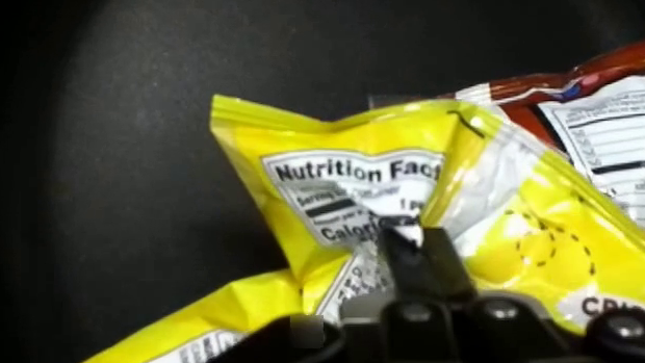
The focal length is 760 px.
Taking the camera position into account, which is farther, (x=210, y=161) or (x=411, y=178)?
(x=210, y=161)

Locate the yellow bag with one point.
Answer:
[327,195]

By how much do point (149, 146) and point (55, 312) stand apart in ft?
0.197

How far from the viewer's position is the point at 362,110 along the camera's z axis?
266 mm

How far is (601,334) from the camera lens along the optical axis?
12.0 centimetres

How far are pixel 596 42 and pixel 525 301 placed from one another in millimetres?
184

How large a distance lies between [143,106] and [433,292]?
0.452ft

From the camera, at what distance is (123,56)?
0.243 m

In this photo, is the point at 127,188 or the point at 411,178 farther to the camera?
the point at 127,188

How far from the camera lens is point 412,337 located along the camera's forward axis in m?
0.116

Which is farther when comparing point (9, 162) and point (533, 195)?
point (9, 162)

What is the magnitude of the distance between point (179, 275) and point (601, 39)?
0.580 ft

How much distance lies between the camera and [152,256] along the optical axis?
0.243 m

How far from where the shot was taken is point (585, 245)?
184 millimetres

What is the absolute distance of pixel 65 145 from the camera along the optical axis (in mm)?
236

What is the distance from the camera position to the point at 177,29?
0.250 meters

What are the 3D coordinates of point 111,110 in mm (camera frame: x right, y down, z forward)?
(-68, -23, 241)

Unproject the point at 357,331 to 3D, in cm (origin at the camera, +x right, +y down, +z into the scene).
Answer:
(0.6, 2.5, 12.8)
